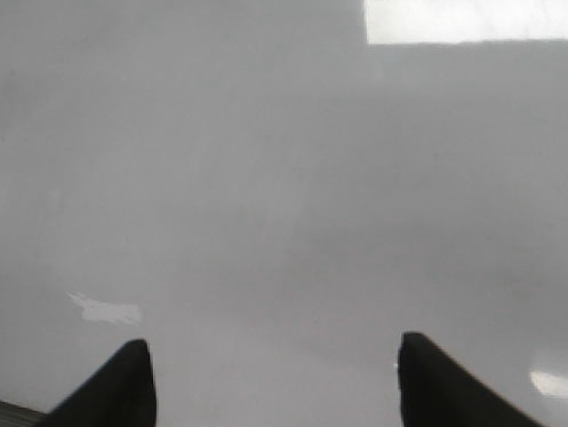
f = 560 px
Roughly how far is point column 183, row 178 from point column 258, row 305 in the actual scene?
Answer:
approx 7.5 cm
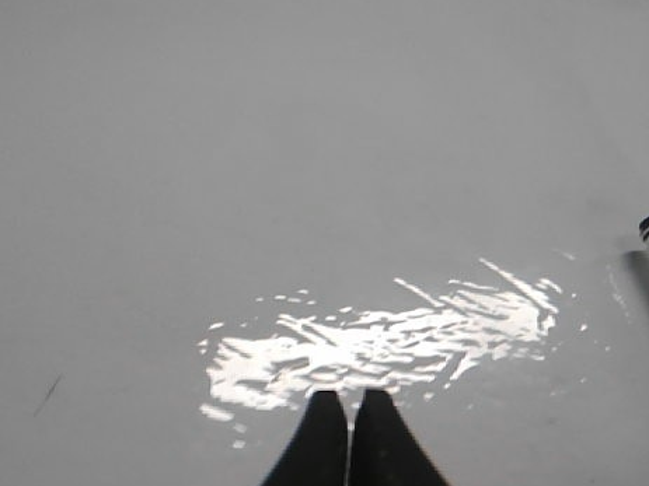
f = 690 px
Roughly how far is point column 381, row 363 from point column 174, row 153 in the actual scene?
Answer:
approx 13.7 cm
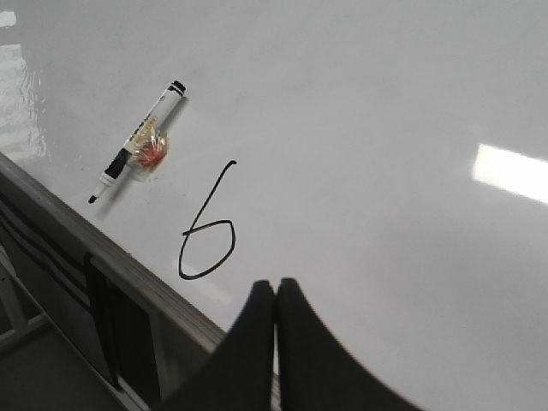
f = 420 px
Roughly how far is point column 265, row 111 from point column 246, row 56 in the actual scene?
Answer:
approx 7.6 cm
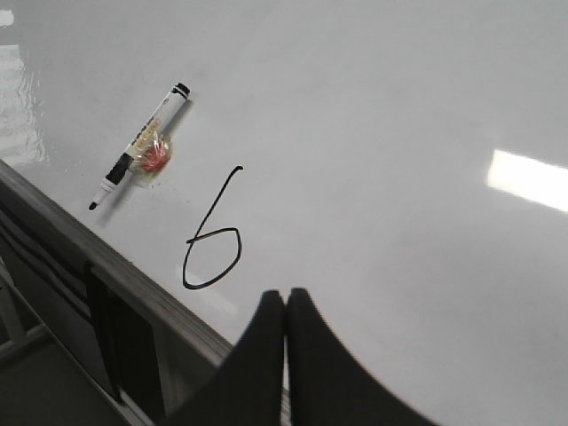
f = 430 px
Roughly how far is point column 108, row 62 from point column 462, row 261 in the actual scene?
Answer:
approx 44.1 cm
